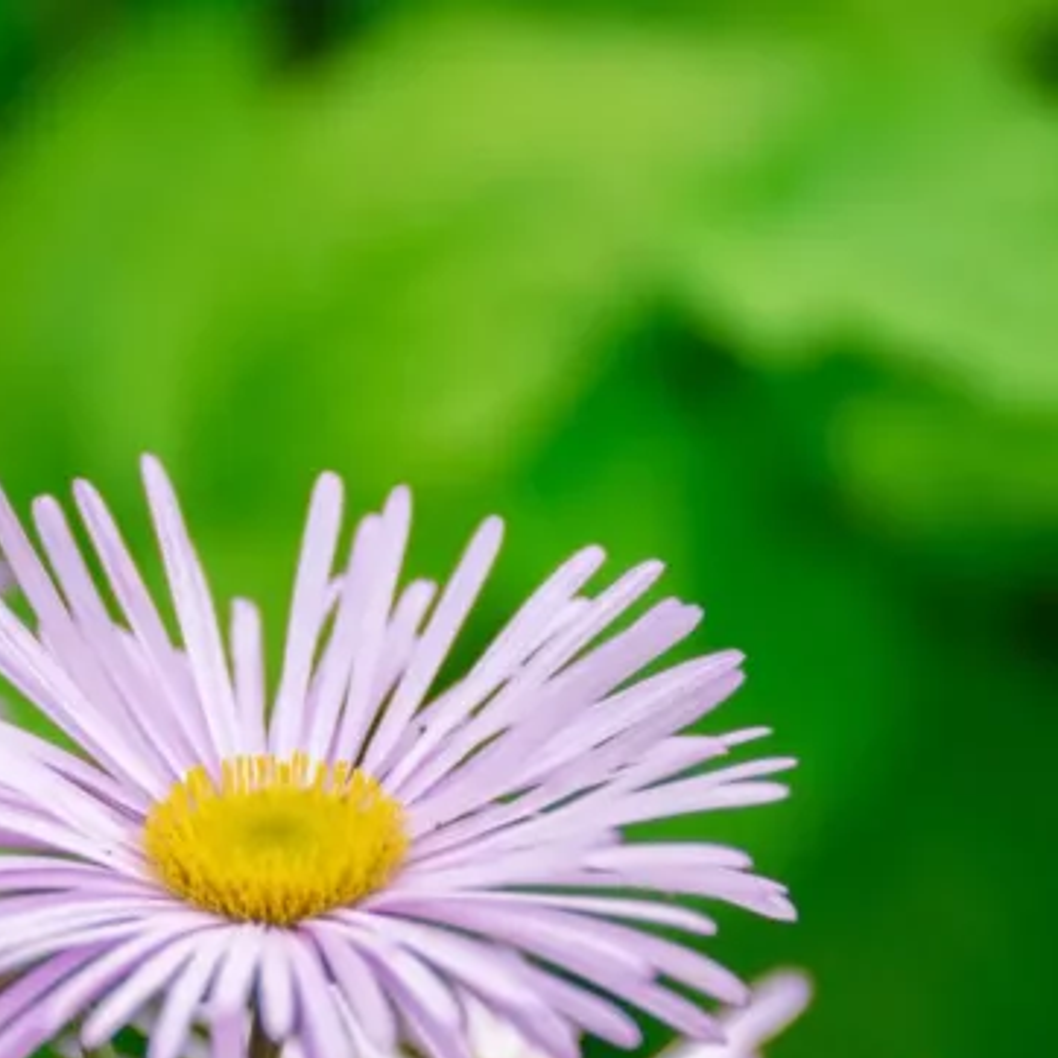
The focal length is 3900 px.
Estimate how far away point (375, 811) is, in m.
0.182
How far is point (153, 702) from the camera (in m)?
0.189
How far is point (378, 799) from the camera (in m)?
0.183
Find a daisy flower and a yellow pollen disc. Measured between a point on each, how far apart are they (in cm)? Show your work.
Daisy flower: pixel (287, 811), depth ≈ 17.9 cm
Yellow pollen disc: pixel (276, 840), depth ≈ 17.6 cm
Offset in the image plane ≈ 0.1 cm
Depth offset = 17.9 - 17.6 = 0.3 cm
Total distance = √(offset in the image plane² + depth offset²) = √(0.1² + 0.3²) = 0.3 cm
